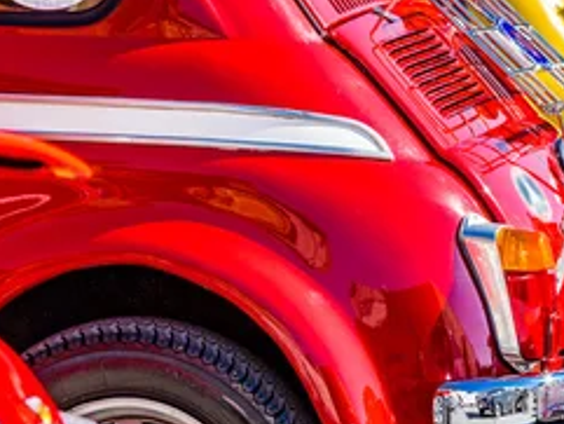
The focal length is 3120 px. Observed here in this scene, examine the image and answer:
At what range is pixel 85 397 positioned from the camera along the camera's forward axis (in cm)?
625

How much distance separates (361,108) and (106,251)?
1.98ft

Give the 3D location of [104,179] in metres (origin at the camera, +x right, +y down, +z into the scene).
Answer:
(-0.36, -0.07, 6.34)

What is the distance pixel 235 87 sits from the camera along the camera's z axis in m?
6.41

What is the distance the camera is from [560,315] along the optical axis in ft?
21.4

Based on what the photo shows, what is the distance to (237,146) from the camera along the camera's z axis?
250 inches

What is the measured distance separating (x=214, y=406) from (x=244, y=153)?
1.72 ft

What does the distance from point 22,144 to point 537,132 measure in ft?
9.09

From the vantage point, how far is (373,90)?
6.48 metres

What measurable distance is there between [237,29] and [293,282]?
59cm

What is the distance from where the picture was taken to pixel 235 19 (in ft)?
21.3

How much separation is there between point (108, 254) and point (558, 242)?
3.32 ft

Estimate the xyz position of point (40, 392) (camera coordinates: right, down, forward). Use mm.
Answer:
(-340, 254, 4431)

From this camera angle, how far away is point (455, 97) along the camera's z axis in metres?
6.73

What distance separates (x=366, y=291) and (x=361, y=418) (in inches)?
10.0

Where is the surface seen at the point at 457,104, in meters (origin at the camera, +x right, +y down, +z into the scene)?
(0.38, -0.23, 6.71)

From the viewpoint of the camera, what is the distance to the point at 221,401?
618 cm

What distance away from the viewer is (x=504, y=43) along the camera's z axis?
7.34 m
